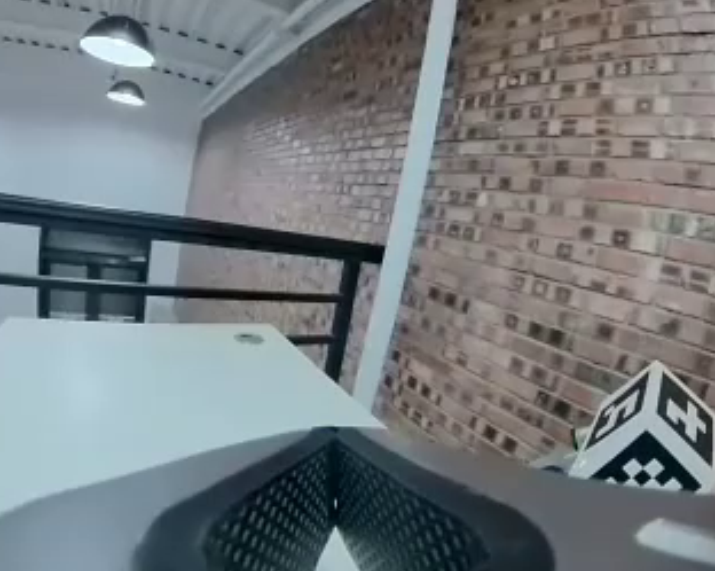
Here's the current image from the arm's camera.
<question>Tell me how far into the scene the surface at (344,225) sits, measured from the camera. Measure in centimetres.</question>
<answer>180.3 cm.</answer>
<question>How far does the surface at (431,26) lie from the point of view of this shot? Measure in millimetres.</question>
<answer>1089 mm.</answer>
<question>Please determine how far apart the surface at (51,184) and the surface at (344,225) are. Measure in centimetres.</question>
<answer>548.3 cm.</answer>
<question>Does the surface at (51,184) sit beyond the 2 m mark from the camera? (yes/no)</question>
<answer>Yes.</answer>
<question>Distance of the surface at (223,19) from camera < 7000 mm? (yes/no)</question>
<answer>Yes.</answer>
